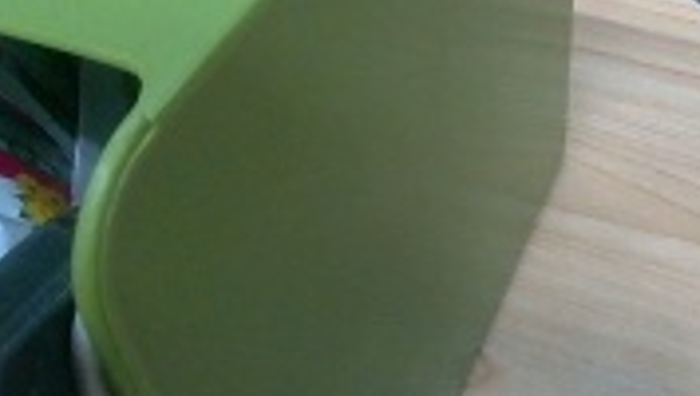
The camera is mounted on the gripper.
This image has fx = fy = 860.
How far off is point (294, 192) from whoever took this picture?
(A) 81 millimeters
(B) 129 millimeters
A
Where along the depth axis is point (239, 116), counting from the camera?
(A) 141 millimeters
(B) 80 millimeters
B
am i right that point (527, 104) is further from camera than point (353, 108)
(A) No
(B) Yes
B
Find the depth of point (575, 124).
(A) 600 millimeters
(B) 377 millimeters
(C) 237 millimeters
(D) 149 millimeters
C
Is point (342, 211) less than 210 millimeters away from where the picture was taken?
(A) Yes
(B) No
A
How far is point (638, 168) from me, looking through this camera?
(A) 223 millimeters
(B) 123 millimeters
A
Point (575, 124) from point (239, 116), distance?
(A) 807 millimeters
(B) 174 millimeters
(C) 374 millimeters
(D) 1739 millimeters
B
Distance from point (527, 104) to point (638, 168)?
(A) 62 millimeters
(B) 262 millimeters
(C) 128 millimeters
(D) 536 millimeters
A
